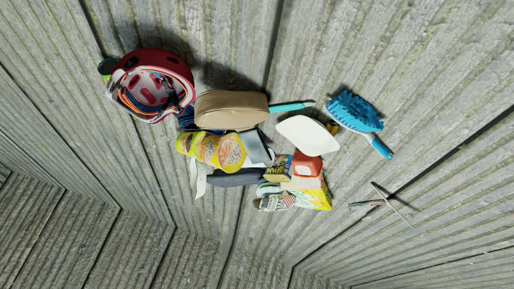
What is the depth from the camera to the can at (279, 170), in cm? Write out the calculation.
Edges: (263, 174), (292, 174)
Actual size parallel to the image plane ≈ 10.2 cm
Apparent size = 292 − 263 = 29 px
Focal length ≈ 370 px
Depth = focal length × actual size / apparent size = 370 × 10.2 / 29 = 130.1 cm
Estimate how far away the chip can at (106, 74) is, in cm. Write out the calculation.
Edges: (115, 57), (135, 119)
Actual size parallel to the image plane ≈ 20.5 cm
Apparent size = √((135 − 115)² + (119 − 57)²) = 65 px
Depth = focal length × actual size / apparent size = 370 × 20.5 / 65 = 116.7 cm
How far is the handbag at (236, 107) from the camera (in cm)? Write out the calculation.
Edges: (194, 109), (269, 111)
Actual size parallel to the image plane ≈ 20.4 cm
Apparent size = √((269 − 194)² + (111 − 109)²) = 75 px
Depth = focal length × actual size / apparent size = 370 × 20.4 / 75 = 100.6 cm
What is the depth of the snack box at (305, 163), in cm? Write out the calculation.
Edges: (291, 163), (322, 163)
Actual size parallel to the image plane ≈ 10.2 cm
Apparent size = 322 − 291 = 31 px
Depth = focal length × actual size / apparent size = 370 × 10.2 / 31 = 121.7 cm
